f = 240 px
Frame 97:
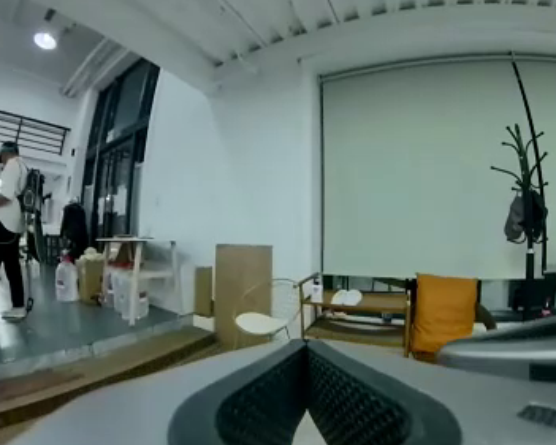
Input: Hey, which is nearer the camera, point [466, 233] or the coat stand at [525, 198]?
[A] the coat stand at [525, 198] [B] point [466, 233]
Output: A
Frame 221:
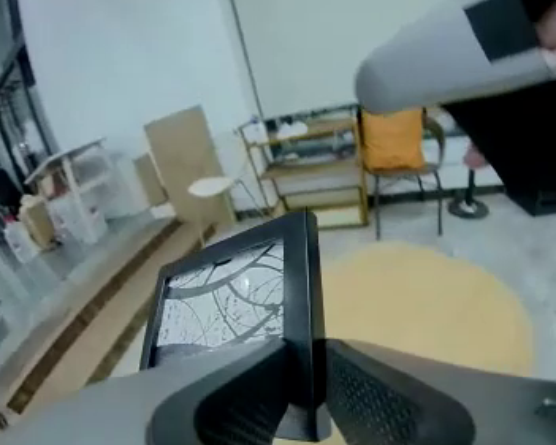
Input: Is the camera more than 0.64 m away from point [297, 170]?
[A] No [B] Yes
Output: B
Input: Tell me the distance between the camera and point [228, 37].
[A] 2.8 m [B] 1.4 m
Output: B
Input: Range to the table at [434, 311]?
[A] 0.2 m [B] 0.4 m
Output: B
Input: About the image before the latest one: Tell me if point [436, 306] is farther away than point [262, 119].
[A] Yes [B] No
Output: B
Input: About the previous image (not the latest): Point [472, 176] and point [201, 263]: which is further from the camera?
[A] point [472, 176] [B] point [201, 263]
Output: B
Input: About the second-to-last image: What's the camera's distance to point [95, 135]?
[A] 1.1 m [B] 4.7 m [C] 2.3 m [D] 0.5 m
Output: B
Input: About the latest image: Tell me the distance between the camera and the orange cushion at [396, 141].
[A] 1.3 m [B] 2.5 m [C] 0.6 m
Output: A
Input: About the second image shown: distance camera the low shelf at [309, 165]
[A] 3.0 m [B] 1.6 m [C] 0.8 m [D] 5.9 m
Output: B
